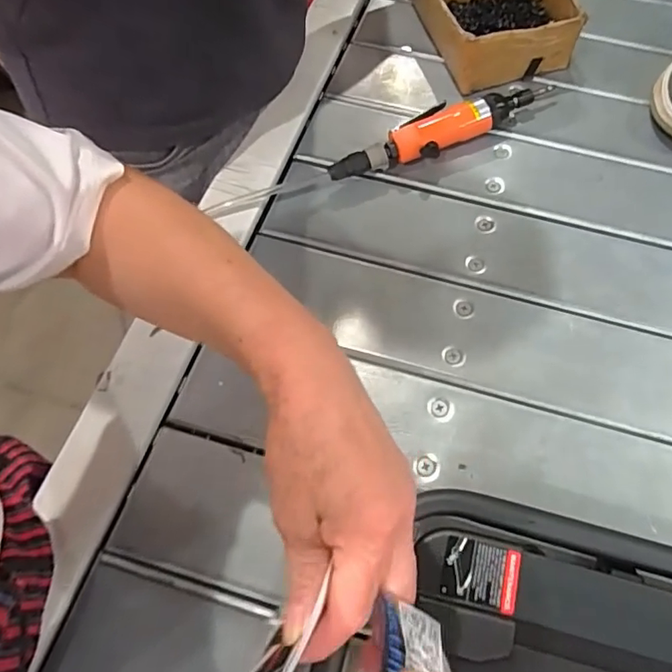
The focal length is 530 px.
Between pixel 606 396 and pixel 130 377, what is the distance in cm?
43.3

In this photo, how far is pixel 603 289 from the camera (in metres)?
0.501

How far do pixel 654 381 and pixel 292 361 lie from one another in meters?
0.381

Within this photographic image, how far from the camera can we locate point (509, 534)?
1.265ft

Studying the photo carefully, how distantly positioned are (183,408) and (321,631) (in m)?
0.304

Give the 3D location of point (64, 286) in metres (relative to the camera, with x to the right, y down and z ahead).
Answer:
(-0.549, -0.120, 1.205)

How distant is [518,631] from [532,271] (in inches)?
11.96

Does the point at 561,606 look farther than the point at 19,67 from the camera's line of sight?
No

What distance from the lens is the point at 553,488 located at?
44.8 cm

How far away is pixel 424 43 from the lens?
638mm

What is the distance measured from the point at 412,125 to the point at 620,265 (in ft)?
0.881

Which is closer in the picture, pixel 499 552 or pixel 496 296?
pixel 499 552

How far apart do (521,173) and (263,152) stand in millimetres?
295

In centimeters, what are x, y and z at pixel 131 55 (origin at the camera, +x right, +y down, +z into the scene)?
(-17.3, -24.4, 45.5)

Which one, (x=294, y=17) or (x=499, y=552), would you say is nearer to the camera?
(x=499, y=552)

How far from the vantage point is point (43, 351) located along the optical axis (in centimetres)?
124.9

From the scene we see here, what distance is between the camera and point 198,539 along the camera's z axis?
1.570ft

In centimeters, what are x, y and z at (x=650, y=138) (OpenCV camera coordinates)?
(37.3, -23.3, 55.0)

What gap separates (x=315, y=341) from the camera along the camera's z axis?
10.29 inches

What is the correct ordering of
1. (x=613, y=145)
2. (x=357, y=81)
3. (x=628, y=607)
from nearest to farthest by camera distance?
(x=628, y=607), (x=613, y=145), (x=357, y=81)

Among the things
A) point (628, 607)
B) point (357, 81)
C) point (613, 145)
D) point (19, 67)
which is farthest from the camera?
point (357, 81)

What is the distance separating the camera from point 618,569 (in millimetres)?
374

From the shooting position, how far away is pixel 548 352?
490mm
